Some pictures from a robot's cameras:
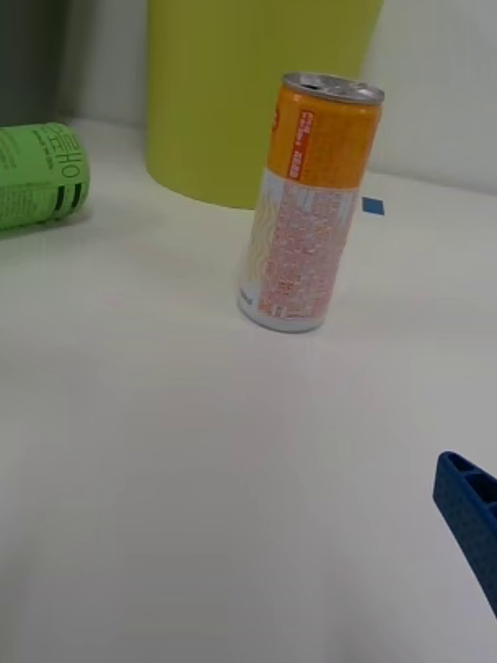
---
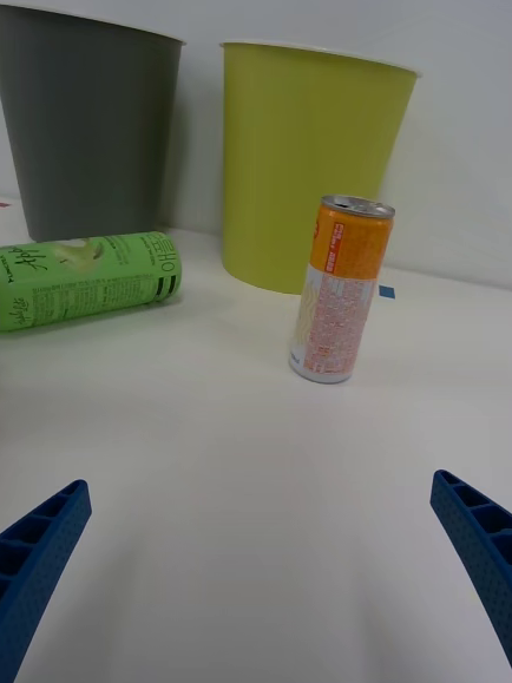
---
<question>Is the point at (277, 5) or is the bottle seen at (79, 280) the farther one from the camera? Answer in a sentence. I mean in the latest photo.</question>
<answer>Given the point at (277, 5) and the bottle seen at (79, 280), the farther one from the lens is the point at (277, 5).</answer>
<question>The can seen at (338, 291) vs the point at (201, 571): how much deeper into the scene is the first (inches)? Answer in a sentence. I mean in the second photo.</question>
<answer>The depth of the can seen at (338, 291) exceeds that of the point at (201, 571) by 4.5 inches.</answer>
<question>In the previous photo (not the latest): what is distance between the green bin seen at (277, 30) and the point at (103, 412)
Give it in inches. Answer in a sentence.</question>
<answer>The actual distance between the green bin seen at (277, 30) and the point at (103, 412) is close to 11.6 inches.</answer>
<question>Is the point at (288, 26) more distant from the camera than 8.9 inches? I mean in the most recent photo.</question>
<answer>Yes.</answer>
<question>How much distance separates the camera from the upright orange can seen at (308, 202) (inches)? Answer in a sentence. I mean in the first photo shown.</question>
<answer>The upright orange can seen at (308, 202) appears at a camera distance of 12.6 inches.</answer>
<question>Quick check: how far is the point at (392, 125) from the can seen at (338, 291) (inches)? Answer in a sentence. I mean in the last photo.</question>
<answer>The Euclidean distance from the point at (392, 125) to the can seen at (338, 291) measures 9.0 inches.</answer>
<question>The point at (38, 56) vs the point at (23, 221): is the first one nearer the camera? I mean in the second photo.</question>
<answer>Yes.</answer>
